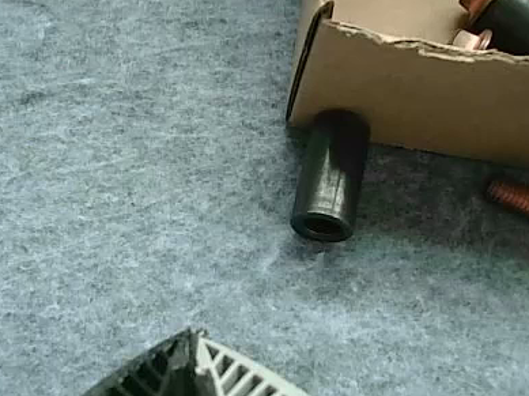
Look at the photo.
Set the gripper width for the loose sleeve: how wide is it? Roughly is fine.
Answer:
0.02 m
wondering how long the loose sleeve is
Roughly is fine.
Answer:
0.04 m
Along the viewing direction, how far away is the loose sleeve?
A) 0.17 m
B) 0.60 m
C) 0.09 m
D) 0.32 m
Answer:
A
